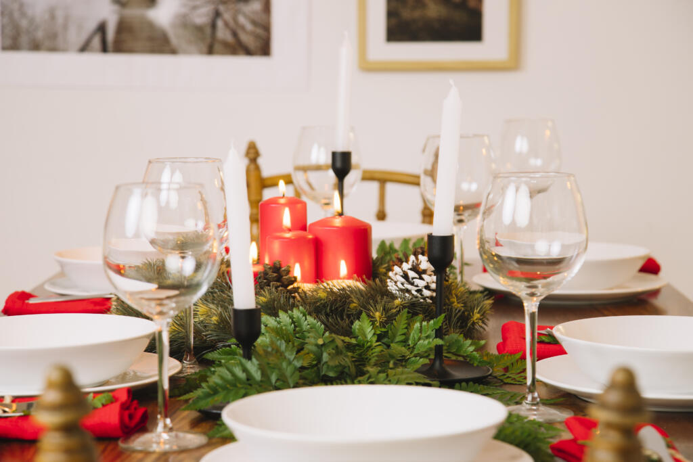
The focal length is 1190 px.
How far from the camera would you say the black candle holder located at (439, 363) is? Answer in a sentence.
The estimated depth of the black candle holder located at (439, 363) from the camera is 110.7 cm.
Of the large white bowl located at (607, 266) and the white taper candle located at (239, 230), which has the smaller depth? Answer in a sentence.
In the comparison between the large white bowl located at (607, 266) and the white taper candle located at (239, 230), the closer to the camera is the white taper candle.
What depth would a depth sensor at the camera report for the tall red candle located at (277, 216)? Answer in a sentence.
The distance from the camera to the tall red candle located at (277, 216) is 140.4 cm.
